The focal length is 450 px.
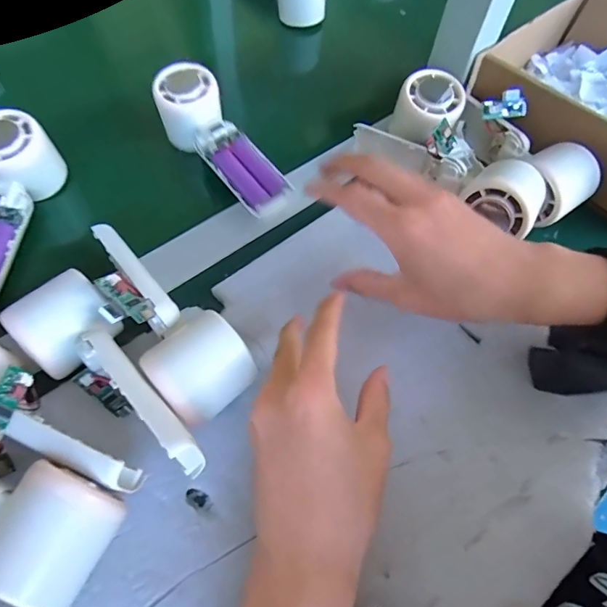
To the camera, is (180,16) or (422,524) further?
(180,16)

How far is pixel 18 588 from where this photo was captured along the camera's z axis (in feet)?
0.661

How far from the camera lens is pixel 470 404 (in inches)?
11.99

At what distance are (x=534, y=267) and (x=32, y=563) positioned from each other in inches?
11.98

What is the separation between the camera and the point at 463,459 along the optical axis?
0.289 m

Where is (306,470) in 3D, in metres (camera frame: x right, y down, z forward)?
(0.001, 0.077, 0.207)

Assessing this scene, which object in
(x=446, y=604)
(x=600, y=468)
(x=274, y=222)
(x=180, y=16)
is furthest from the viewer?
(x=180, y=16)

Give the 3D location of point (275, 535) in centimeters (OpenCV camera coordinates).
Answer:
(-1.3, 10.6, 20.7)

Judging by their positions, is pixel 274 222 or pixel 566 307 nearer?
pixel 566 307

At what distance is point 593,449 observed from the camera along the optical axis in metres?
0.300

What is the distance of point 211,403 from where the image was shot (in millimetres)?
254

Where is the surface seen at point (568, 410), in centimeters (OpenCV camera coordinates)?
(17.9, 7.2, 30.9)

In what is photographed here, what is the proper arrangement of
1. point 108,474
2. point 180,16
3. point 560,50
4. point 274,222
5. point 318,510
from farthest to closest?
point 180,16 > point 560,50 > point 274,222 > point 108,474 > point 318,510

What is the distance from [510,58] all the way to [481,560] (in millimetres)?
529

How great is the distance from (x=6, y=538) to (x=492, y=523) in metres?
0.264

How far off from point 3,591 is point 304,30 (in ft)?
1.968

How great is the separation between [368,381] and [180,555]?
0.147 meters

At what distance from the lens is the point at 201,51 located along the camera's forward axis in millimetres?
749

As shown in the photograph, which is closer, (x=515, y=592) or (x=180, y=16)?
(x=515, y=592)

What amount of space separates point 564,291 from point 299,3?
45.0 cm

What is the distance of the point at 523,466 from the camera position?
0.287 metres

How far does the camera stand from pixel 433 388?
30.9 cm

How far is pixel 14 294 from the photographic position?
367 millimetres
